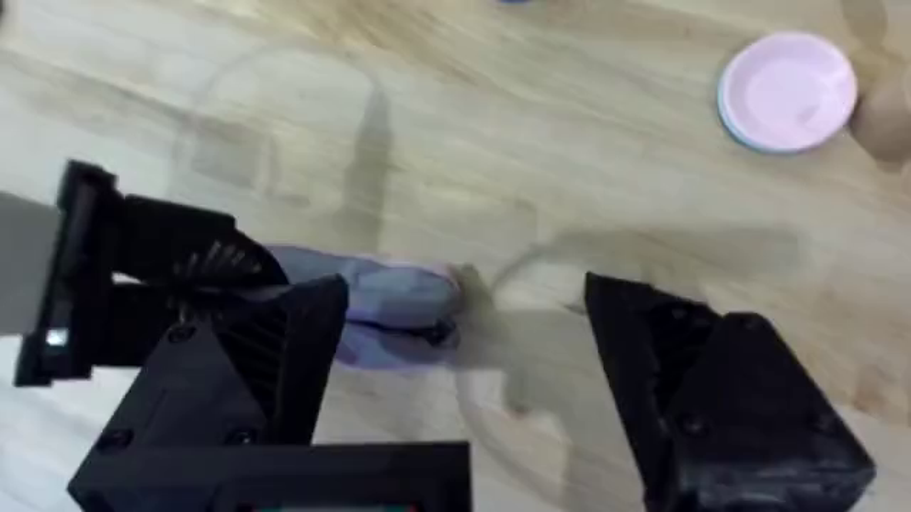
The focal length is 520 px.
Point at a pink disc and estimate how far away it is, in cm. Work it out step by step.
Location: (789, 80)
Edge pixels: (787, 33), (787, 151)
Size in pixels = 151 - 33 = 118 px
Physical size: about 7.9 cm
Distance = focal length * physical size / size in pixels = 520 * 7.9 / 118 = 34.8 cm
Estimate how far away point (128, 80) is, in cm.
45.8
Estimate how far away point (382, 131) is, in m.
0.41
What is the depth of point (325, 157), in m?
0.42
